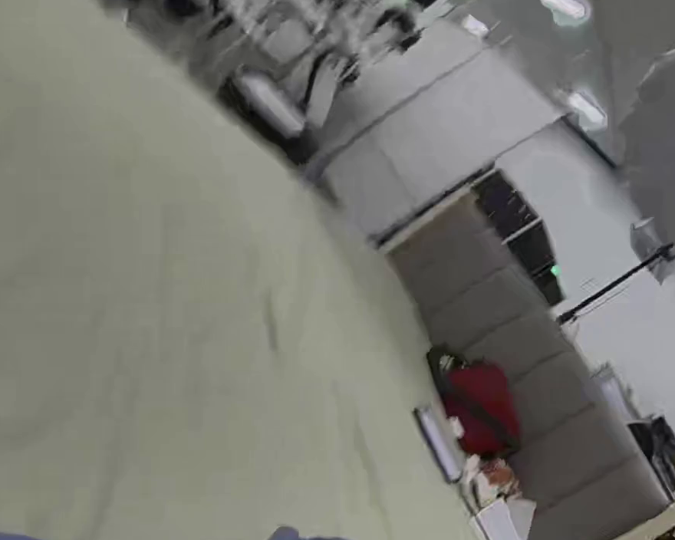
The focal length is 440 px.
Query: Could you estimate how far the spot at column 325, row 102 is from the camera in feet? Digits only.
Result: 9
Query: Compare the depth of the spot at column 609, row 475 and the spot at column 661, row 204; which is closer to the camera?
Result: spot at column 609, row 475
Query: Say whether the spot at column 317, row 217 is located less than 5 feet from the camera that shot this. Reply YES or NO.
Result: YES
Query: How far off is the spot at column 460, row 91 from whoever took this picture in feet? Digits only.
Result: 11
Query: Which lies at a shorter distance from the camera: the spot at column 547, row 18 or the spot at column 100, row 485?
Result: spot at column 100, row 485
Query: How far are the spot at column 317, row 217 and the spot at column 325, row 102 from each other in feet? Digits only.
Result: 6
